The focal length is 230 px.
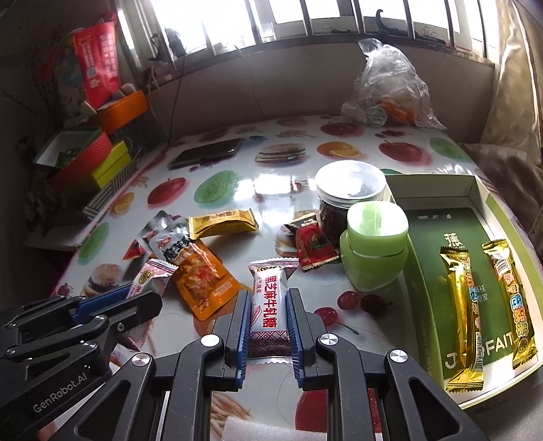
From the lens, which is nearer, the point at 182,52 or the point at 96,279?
the point at 96,279

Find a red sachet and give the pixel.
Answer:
[313,246]

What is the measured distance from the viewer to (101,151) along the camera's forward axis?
424 millimetres

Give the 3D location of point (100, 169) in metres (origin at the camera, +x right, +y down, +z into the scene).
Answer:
(-0.421, -0.136, 0.440)

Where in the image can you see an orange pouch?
(201, 277)

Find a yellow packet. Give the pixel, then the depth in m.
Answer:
[224, 221], 0.255 m

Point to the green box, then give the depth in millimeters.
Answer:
(434,225), 211 millimeters

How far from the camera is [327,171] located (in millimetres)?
223

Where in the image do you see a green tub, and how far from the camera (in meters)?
(374, 244), 0.147 meters

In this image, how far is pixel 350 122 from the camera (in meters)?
0.477

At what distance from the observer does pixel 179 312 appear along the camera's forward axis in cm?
20.4

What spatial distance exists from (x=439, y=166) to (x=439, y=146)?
8.7 centimetres

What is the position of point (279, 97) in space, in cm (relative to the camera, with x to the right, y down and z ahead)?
(2.4, -34.2, 57.1)

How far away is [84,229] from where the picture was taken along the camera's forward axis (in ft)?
1.331

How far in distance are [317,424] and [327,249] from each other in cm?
16.0

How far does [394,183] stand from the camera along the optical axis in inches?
9.49

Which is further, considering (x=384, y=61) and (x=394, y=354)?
(x=384, y=61)

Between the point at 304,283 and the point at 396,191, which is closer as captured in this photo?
the point at 304,283

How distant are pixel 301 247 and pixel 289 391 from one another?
13.4 centimetres

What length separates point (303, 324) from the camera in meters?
0.087

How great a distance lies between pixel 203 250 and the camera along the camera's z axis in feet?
0.786

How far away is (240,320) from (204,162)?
419 mm

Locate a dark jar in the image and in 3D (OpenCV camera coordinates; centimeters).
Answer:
(348,195), at (6.7, -2.2, 19.0)
